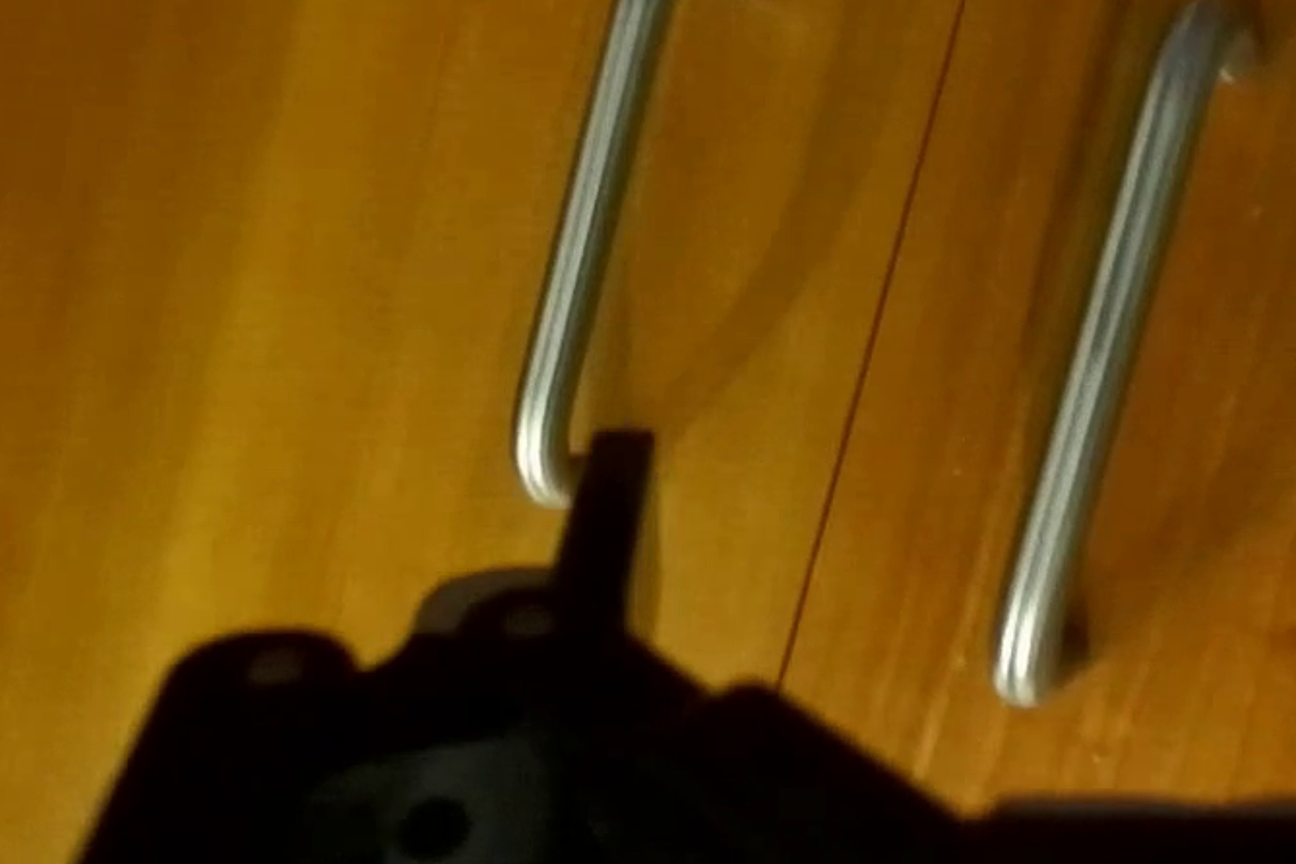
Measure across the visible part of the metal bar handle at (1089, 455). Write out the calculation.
True size ≈ 10.0 cm
Opposite edges: (1020, 706), (1215, 0)
Apparent size = sqrt((1215 - 1020)^2 + (706 - 0)^2) = 732 px
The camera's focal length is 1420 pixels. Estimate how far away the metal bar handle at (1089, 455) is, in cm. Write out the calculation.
Depth = focal length * true size / apparent size = 1420 * 10.0 / 732 = 19.4 cm
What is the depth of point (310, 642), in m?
0.111
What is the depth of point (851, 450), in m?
0.241
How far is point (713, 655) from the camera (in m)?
0.250
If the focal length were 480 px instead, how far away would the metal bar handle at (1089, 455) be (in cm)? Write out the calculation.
Depth = focal length * true size / apparent size = 480 * 10.0 / 732 = 6.6 cm
